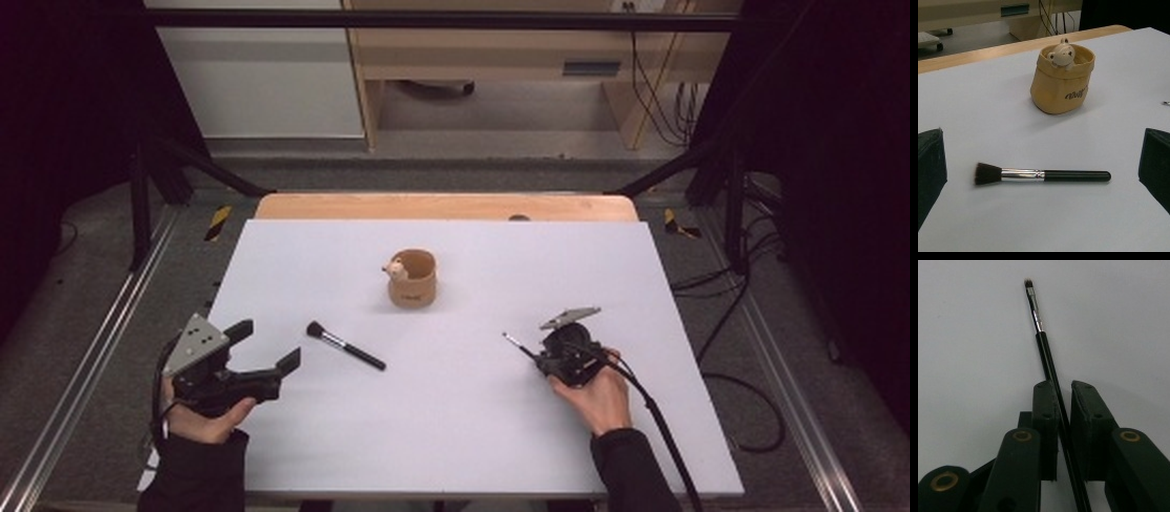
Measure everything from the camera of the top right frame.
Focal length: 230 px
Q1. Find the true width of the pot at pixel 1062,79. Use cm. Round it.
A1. 8

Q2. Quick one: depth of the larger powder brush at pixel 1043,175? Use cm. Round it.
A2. 24

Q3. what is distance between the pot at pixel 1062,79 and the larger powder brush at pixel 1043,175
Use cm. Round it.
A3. 13

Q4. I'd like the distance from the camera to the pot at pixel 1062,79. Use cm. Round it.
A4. 29

